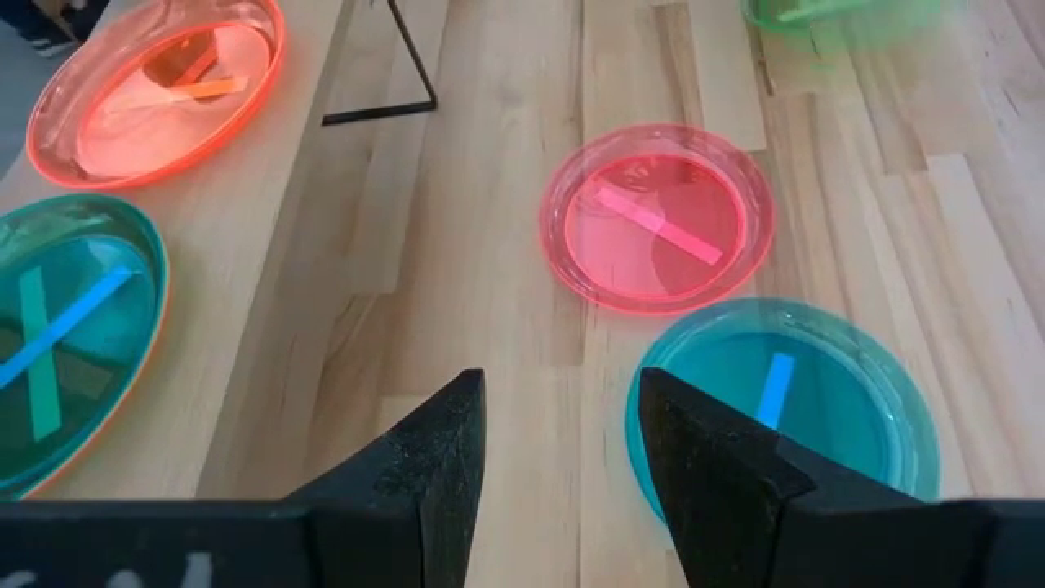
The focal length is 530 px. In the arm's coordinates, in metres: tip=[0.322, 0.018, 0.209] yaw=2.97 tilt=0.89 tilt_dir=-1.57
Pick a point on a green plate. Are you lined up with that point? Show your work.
Green plate: at (82, 244)
Where the gripper would land if lowered vertically: (618, 519)
Gap right in the image ≈ -0.249 m
Gap up in the image ≈ 0.115 m
Image right, in the arm's axes = (cos(yaw), sin(yaw)) = (cos(2.97), sin(2.97)) = (-0.985, 0.171)
Image up, in the arm's axes = (-sin(yaw), cos(yaw)) = (-0.171, -0.985)
Move = gap right × image right + gap up × image up = -0.249 × (-0.985, 0.171) + 0.115 × (-0.171, -0.985) = (0.226, -0.156) m
Target = tip + move = (0.322, 0.018) + (0.226, -0.156) = (0.548, -0.138) m
Length of the move = √(0.226² + (-0.156)²) = 0.275 m
Lined up (within 0.02 m)? 0.275 ≥ 0.02, so no
